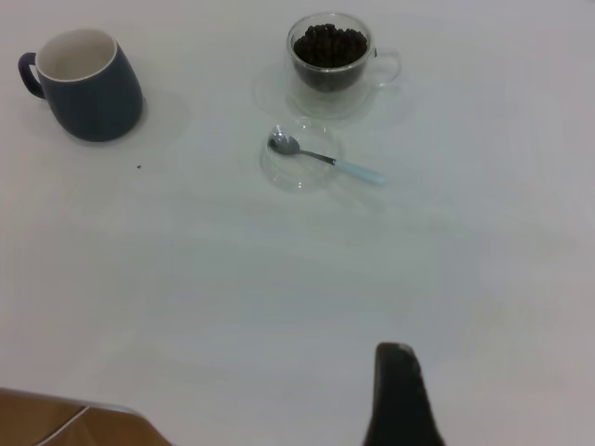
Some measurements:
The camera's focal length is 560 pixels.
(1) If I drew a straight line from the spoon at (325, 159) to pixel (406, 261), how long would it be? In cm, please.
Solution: Straight line: 13.9 cm.
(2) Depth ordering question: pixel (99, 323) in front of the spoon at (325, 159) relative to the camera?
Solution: Yes
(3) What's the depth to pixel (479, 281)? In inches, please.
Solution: Roughly 20.2 in.
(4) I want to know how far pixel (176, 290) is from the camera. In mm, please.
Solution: It's roughly 516 mm from the lens.
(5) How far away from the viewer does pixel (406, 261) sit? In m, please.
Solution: Depth: 0.525 m.
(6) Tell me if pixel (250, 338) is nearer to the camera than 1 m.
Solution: Yes
